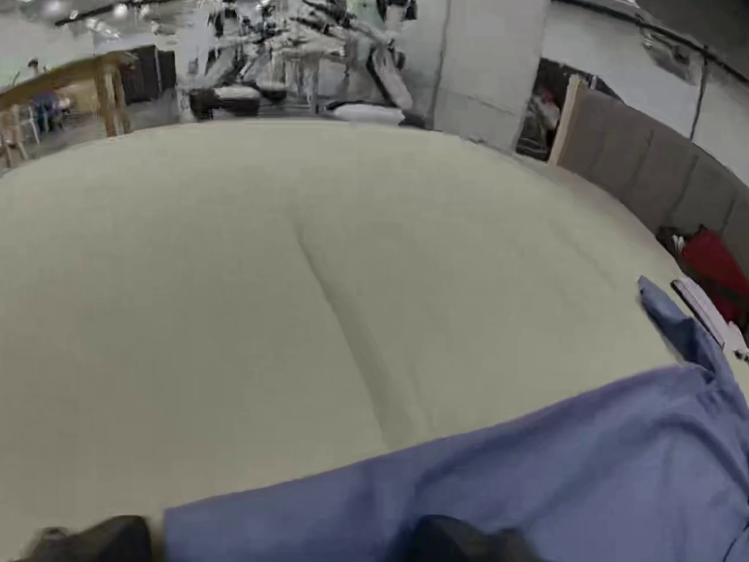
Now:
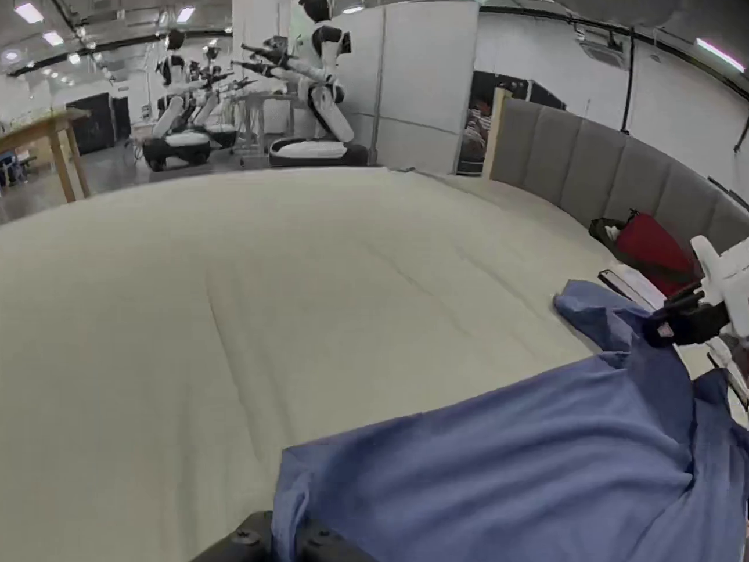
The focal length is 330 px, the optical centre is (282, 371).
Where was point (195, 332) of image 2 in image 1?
[286, 269]
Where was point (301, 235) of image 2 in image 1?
[392, 183]
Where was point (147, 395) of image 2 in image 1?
[226, 344]
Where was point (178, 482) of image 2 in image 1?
[280, 478]
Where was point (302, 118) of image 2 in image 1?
[358, 81]
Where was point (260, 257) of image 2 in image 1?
[352, 198]
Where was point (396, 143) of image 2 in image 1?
[456, 117]
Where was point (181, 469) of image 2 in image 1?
[283, 459]
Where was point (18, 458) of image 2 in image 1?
[31, 421]
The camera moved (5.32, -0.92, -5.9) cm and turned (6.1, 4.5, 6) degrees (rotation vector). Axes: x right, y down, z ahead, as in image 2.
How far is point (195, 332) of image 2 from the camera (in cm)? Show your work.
Same point in image 1: (286, 269)
Lens distortion: small
With the camera's turn undone = (286, 269) rotated by (-6.1, -4.5, -6) degrees = (252, 308)
Parallax in x = 252 − 195 = 57 px
Pixels from centre = 252 − 282 = -30 px
Depth = (focal length × move right − pixels from centre × move ahead) / parallax = (330 × 5.32 − (-30) × (-5.9)) / 57 = (1755.6 − 177) / 57 = 1578.6 / 57 = 27.7 cm
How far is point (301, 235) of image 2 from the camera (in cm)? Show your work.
Same point in image 1: (392, 183)
Lens distortion: too large to triangulate
Depth ≈ 41.7 cm
